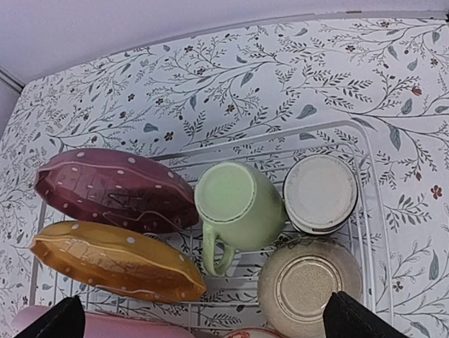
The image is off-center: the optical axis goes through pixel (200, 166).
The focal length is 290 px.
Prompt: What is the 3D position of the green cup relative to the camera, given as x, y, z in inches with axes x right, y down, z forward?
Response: 1.3, 1.3, 9.3

